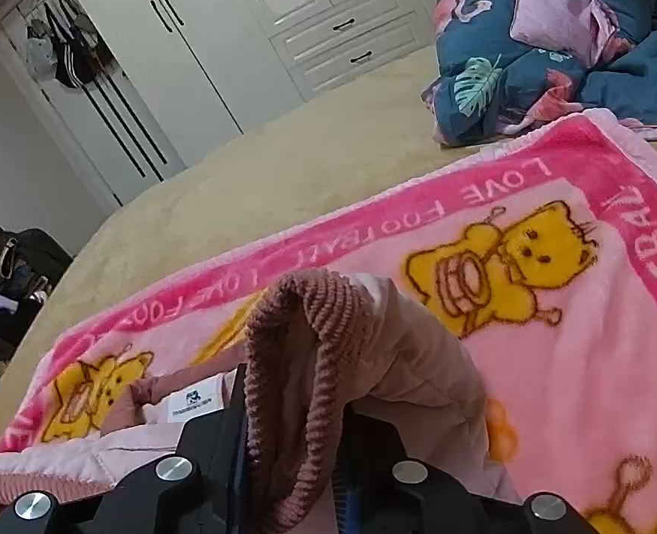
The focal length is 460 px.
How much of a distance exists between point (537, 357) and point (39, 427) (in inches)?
28.10

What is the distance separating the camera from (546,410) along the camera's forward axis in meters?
0.31

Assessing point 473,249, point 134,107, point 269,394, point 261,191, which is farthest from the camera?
point 134,107

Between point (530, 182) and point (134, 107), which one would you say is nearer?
point (530, 182)

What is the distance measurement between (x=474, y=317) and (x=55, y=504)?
418mm

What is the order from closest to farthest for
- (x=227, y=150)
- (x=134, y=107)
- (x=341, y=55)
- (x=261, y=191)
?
(x=261, y=191) → (x=227, y=150) → (x=341, y=55) → (x=134, y=107)

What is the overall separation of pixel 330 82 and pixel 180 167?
140.1 cm

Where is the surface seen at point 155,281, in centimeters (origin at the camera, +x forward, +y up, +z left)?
(90.8, -3.0, 35.8)

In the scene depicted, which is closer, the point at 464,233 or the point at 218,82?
the point at 464,233

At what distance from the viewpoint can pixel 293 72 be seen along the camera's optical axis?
7.888 feet

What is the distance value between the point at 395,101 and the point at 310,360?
1.17 metres

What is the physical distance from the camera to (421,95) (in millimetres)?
1100

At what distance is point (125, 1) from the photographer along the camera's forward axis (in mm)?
2071

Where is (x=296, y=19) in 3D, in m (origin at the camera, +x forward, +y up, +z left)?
(2.238, 1.342, 0.152)

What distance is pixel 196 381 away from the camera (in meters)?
0.51

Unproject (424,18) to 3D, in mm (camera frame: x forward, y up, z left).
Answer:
(2270, 1379, -561)

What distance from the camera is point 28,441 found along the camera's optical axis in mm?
588

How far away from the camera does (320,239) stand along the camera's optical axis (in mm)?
685

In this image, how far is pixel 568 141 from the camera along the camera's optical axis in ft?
1.90

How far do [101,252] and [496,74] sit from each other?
1.20 m

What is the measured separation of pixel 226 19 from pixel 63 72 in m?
1.43

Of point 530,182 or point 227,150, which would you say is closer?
point 530,182

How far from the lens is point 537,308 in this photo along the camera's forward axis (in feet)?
1.30
